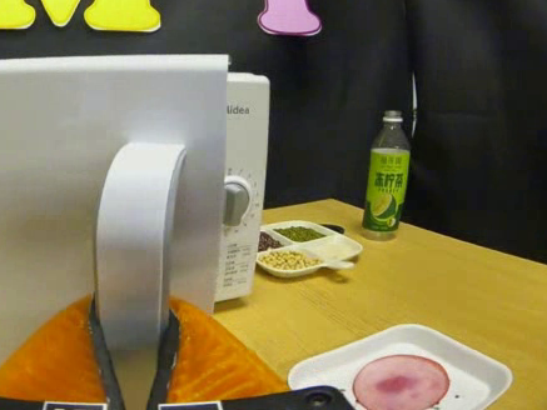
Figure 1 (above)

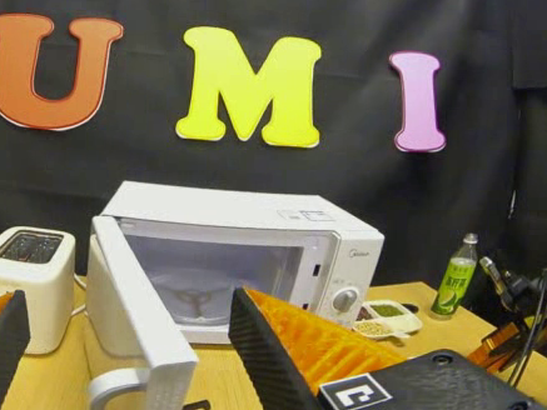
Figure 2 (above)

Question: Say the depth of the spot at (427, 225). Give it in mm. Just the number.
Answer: 1064

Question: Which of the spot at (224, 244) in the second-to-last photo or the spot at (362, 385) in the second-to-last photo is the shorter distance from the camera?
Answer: spot at (362, 385) in the second-to-last photo

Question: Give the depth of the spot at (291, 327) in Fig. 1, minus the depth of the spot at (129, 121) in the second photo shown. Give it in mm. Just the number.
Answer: -429

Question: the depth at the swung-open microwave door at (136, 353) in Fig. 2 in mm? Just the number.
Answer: 241

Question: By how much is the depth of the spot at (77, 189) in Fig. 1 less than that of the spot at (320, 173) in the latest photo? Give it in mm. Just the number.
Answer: 818

